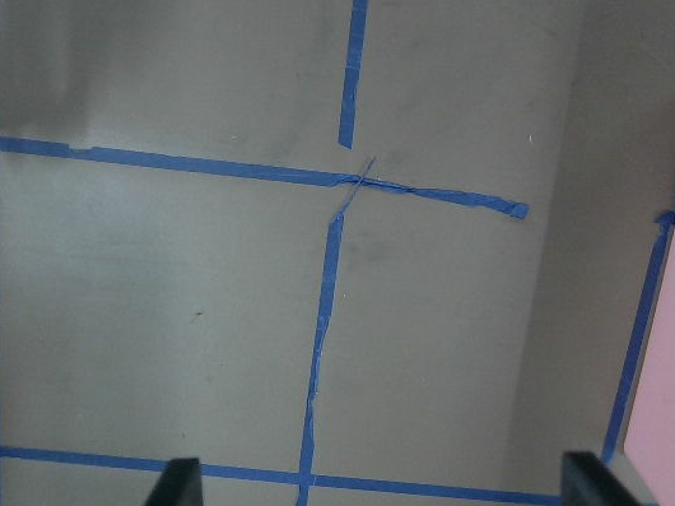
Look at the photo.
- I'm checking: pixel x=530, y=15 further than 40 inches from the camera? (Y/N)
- N
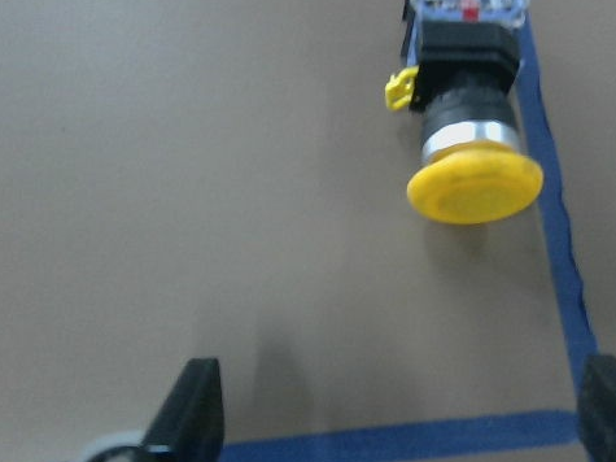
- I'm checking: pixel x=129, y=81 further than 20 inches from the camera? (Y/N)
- N
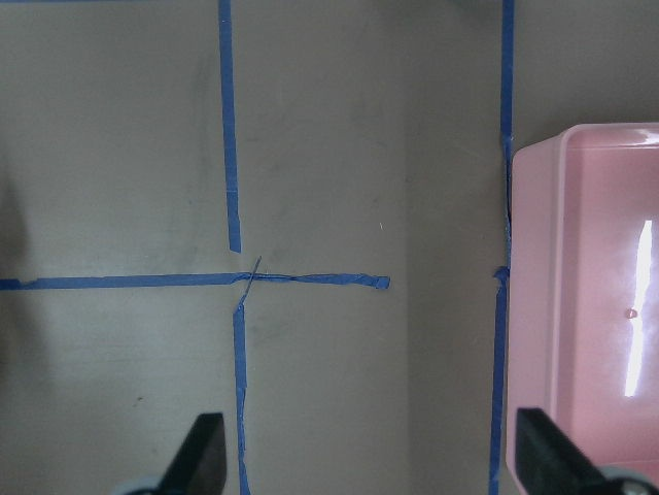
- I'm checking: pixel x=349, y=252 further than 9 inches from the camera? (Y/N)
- Y
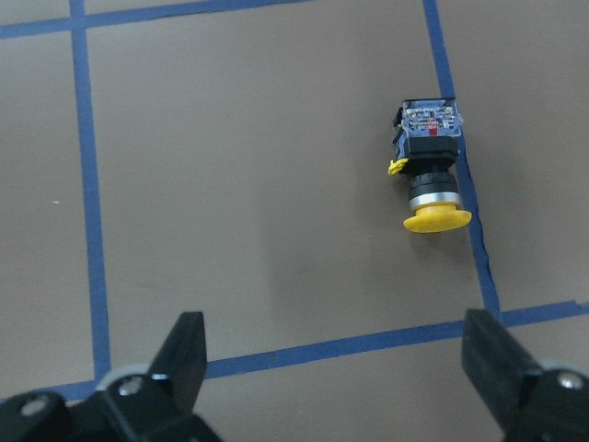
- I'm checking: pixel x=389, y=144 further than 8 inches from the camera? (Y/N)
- Y
